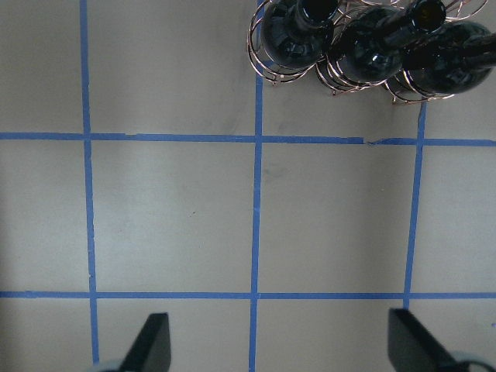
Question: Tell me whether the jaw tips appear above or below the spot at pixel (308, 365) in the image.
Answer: above

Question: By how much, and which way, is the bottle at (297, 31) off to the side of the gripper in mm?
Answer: 30 to the right

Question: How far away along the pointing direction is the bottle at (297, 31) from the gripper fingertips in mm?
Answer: 178

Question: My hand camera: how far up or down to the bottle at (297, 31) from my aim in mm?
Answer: 182 up

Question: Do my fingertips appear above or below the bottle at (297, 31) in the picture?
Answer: below

